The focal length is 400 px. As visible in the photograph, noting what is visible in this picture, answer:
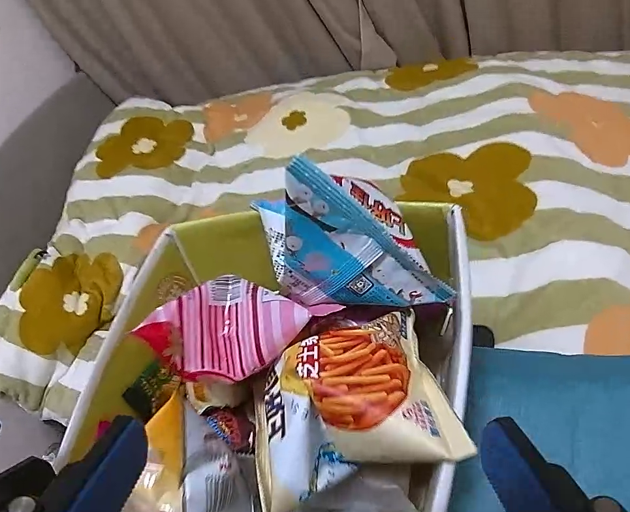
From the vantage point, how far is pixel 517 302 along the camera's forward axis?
49.2 centimetres

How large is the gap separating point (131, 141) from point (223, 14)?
1.712ft

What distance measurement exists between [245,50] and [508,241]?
112.0 cm

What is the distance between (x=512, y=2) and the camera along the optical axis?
0.93m

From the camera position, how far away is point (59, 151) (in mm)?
1089

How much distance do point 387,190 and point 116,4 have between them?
1.14 meters

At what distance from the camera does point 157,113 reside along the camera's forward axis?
1.16 meters

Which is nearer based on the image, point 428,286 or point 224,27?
point 428,286

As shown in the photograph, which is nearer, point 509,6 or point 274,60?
point 509,6

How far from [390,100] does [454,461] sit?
966 millimetres

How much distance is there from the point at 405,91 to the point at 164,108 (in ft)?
2.47

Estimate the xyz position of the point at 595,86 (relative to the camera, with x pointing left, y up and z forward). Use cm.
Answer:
(-68.2, 44.3, 74.4)

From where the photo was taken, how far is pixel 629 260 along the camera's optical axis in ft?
1.48

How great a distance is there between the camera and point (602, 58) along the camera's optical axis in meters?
0.82

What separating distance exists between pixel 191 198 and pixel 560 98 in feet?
2.97

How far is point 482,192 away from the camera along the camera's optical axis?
630 mm

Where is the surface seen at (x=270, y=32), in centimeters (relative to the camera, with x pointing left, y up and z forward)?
(14.3, 75.0, 118.6)

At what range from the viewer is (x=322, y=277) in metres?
0.23

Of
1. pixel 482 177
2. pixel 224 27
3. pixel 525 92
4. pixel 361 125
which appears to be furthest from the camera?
pixel 224 27

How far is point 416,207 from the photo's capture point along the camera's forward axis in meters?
0.27

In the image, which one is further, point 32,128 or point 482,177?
point 32,128

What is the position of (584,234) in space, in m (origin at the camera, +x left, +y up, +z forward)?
(-0.390, 0.044, 0.487)

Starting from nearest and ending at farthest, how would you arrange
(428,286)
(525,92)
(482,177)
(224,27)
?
(428,286) < (482,177) < (525,92) < (224,27)
